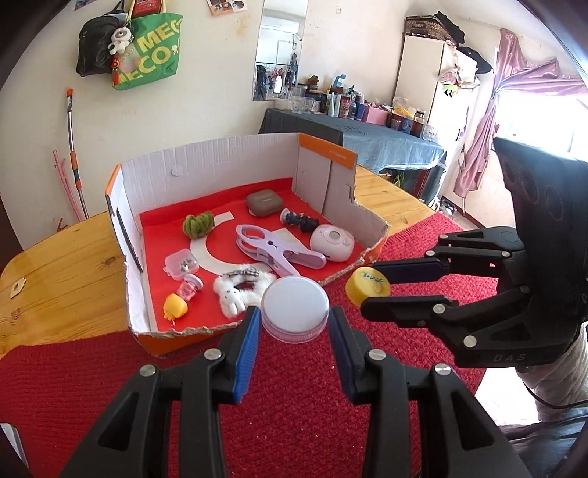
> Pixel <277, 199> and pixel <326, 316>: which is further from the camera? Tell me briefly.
Pixel <277, 199>.
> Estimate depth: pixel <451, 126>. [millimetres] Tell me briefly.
The depth is 1227 millimetres.
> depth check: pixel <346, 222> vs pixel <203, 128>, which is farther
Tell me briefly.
It would be pixel <203, 128>.
